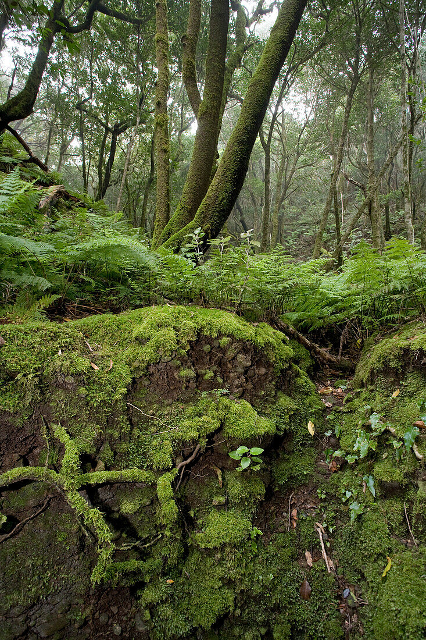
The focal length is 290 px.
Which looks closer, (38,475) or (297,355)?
(38,475)

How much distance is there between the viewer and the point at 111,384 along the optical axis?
7.66 ft

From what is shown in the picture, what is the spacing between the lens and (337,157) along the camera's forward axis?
8.49 meters

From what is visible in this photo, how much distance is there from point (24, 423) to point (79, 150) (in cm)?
2372

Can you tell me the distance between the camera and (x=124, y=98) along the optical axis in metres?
14.5

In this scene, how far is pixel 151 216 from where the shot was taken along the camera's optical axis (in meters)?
30.7

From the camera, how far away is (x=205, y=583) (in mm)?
1704

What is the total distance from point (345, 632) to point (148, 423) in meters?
1.63

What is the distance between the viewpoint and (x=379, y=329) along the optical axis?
3.22 meters

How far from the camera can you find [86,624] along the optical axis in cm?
148

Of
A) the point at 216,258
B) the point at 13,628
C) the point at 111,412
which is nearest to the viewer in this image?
the point at 13,628

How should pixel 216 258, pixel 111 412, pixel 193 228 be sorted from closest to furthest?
1. pixel 111 412
2. pixel 216 258
3. pixel 193 228

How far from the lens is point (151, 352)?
250 cm

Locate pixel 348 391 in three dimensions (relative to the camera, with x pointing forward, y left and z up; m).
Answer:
(2.81, -1.34, -0.71)

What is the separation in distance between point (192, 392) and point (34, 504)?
1252mm

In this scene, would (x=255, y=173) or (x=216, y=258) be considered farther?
(x=255, y=173)

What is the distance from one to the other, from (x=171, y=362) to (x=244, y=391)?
2.31ft

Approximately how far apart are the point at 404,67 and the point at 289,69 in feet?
16.9

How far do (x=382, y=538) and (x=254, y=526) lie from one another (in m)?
0.76

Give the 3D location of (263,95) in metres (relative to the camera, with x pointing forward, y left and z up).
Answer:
(4.56, -0.81, 3.59)

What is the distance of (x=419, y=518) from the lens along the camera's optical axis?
165 centimetres

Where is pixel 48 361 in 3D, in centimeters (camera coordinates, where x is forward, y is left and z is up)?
(226, 130, -33)

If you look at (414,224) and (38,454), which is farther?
(414,224)
